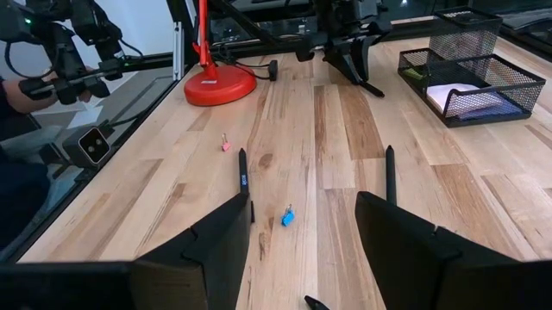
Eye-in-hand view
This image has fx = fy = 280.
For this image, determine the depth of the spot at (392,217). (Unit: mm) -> 80 mm.
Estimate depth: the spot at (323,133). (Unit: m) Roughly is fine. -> 0.41 m.
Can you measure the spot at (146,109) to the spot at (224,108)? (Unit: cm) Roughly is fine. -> 17 cm.
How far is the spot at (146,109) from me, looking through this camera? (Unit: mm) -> 557 mm.
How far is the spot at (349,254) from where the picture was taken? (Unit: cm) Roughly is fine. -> 25 cm.
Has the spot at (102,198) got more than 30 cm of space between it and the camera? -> Yes.
